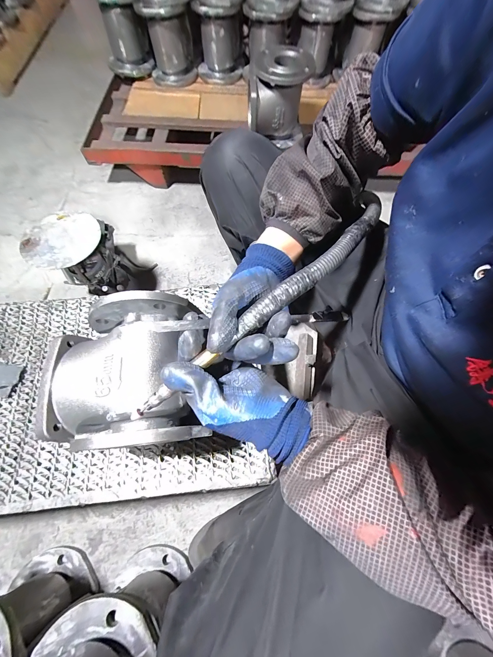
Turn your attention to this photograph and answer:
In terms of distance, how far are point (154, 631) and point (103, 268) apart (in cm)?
70.0

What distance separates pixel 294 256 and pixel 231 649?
0.348 meters

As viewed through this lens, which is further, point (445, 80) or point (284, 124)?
point (284, 124)

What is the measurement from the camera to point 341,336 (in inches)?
14.05

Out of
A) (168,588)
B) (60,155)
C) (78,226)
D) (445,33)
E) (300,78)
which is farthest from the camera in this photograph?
(60,155)

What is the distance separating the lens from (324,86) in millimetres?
1016

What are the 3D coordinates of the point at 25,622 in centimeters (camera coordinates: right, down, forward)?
(-34.4, 45.8, 39.1)

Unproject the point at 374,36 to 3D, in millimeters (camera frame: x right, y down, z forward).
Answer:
(442, -1007, 863)

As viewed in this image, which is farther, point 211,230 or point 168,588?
point 211,230

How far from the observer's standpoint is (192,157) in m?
0.876

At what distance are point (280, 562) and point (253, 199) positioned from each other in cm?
40.6

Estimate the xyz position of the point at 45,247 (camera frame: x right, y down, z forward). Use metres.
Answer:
(-0.431, -0.173, 0.537)

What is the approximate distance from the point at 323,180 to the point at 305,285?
0.127 m

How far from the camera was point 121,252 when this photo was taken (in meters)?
0.830

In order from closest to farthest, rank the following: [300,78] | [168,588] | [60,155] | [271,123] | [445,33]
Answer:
[445,33]
[168,588]
[300,78]
[271,123]
[60,155]

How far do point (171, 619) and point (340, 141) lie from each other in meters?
0.472

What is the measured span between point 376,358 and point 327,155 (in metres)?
0.240

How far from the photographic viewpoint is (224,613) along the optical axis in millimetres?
194

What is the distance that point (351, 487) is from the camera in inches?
8.20

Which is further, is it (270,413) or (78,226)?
(78,226)

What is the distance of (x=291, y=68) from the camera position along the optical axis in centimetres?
69.5

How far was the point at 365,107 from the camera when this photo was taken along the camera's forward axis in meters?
0.244

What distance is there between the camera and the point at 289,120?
0.807m
